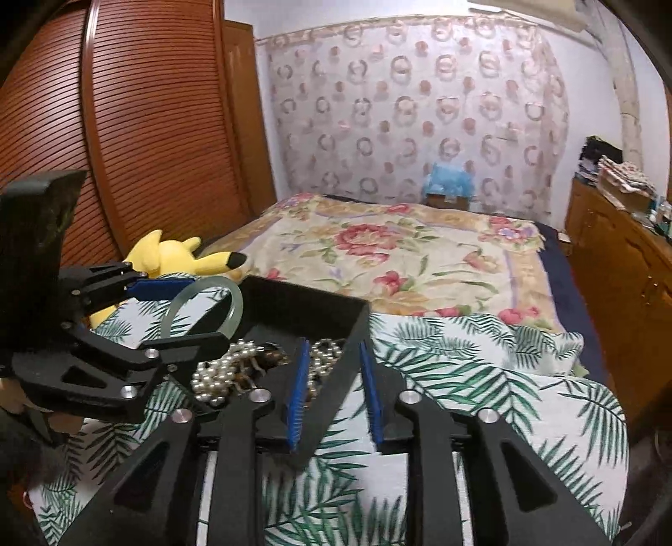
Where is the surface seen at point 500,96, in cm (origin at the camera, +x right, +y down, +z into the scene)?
(111.1, -125.3, 111.7)

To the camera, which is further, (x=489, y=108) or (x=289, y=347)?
(x=489, y=108)

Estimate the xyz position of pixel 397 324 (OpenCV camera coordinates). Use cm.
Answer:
(10.9, 7.1, 43.5)

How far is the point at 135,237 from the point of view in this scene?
75.9cm

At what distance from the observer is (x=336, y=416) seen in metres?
0.179

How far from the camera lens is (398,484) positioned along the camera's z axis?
12.9 cm

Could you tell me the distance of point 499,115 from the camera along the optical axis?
3.965 feet

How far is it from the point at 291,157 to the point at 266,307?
216.3cm

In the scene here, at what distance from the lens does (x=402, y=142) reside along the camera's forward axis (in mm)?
1646

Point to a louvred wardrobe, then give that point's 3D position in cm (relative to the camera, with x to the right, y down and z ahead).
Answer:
(138,126), at (-74.2, -59.6, 62.9)

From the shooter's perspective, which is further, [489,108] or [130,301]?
[489,108]

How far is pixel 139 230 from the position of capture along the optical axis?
0.772 metres

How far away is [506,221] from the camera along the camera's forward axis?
3.390 ft

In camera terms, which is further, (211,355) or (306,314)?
(306,314)

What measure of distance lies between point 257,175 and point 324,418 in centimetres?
220.3

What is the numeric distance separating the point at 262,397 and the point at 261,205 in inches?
60.57

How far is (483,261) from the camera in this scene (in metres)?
0.813

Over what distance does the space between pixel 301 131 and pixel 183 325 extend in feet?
6.812
